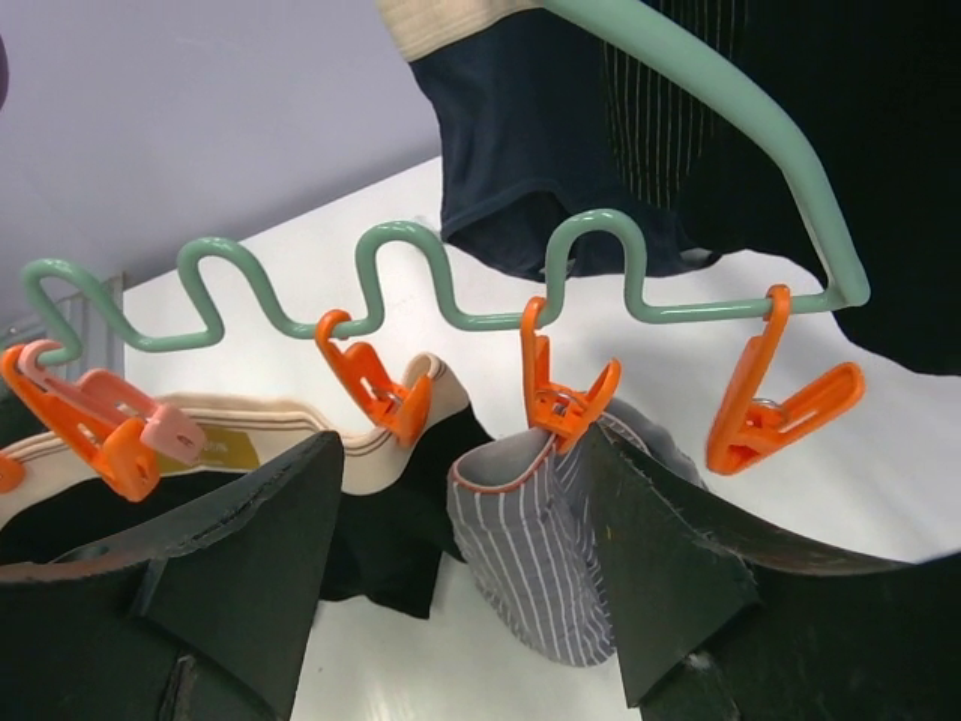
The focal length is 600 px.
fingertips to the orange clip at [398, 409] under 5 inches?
Yes
